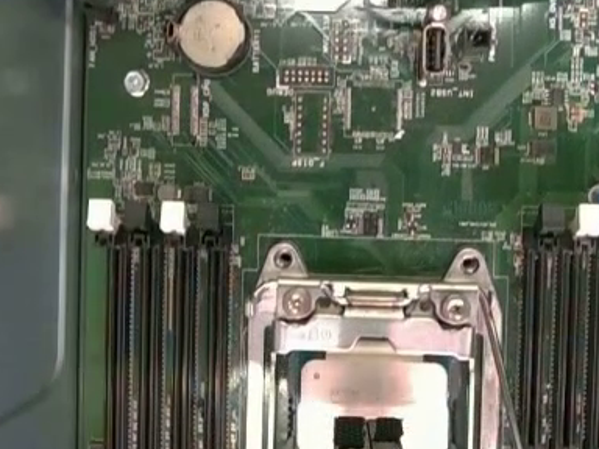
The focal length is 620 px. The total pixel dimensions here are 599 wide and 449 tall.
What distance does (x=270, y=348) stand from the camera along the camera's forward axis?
18.7cm

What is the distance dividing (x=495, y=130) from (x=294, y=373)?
94 millimetres

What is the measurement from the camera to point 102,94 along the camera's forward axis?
0.191 m

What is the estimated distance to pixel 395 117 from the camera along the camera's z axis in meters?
0.184

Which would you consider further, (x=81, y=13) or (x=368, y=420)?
(x=81, y=13)

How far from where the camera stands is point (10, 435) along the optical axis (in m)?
0.163

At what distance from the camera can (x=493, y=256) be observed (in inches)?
7.19

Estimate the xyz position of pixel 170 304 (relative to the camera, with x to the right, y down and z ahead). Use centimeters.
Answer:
(-3.8, 2.4, 19.0)

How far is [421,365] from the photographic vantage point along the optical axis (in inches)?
7.03

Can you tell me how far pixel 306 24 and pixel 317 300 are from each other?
0.083m

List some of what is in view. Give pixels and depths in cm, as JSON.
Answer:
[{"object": "cpu cover", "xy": [370, 306], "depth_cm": 18.0}, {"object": "green motherboard", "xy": [464, 136], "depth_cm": 18.2}]

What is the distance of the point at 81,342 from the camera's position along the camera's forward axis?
0.193 metres

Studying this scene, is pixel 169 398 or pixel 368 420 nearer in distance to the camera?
pixel 368 420

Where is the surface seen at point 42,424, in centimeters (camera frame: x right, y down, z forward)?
(-7.2, 5.6, 17.9)

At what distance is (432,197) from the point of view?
0.603 ft

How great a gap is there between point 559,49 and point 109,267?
15.0 cm

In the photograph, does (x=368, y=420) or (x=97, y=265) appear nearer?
(x=368, y=420)
